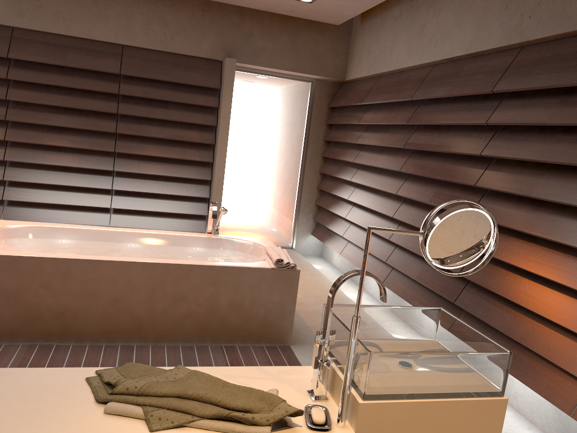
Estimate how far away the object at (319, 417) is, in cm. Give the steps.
Opposite edges: (318, 407), (318, 425)
Actual size ≈ 4.5 cm
Size in the image = 425 − 407 = 18 px
Focal length ≈ 500 px
Distance from the camera = focal length × actual size / size in the image = 500 × 4.5 / 18 = 125.0 cm
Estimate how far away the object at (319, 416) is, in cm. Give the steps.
Opposite edges: (304, 417), (330, 417)
Actual size ≈ 6.5 cm
Size in the image = 330 − 304 = 26 px
Distance from the camera = focal length × actual size / size in the image = 500 × 6.5 / 26 = 125.0 cm
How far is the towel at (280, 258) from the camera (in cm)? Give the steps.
Opposite edges: (266, 246), (296, 267)
Actual size ≈ 23.5 cm
Size in the image = √((296 − 266)² + (267 − 246)²) = 37 px
Distance from the camera = focal length × actual size / size in the image = 500 × 23.5 / 37 = 317.6 cm
